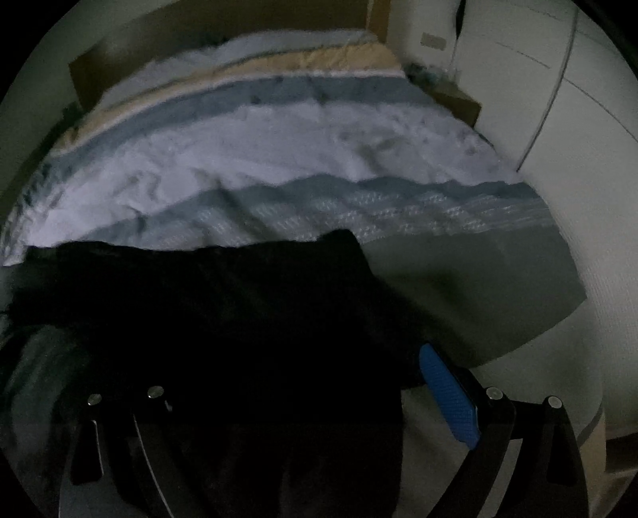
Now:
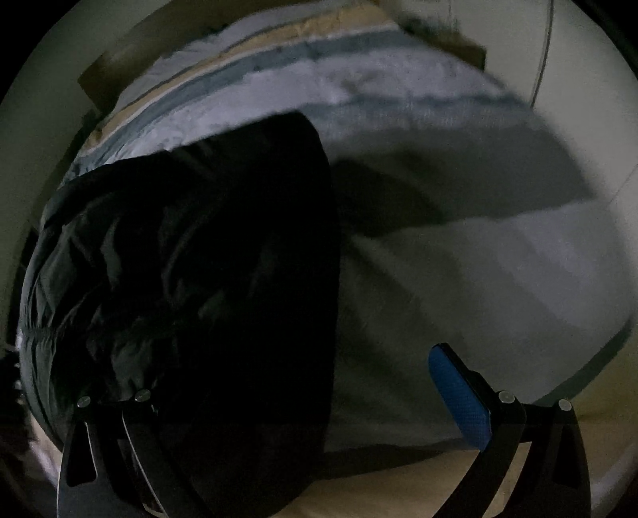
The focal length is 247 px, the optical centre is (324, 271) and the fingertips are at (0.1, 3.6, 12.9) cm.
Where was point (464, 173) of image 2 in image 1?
[491, 299]
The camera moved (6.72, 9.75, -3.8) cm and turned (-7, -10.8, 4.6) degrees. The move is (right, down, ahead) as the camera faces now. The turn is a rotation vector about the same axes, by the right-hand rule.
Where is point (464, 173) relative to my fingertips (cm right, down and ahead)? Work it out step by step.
Match in image 1: (491, 299)
Lens distortion: too large to triangulate
Depth by eye ≈ 22.6 cm
Right of the camera ≈ 15.6 cm
Down from the camera ≈ -10.8 cm
From the fingertips = (right, down, depth) - fingertips = (15.6, -10.8, 22.6) - (0.1, 3.6, 12.9) = (15.5, -14.4, 9.7) cm
Would closing now pinch that exact spot? no
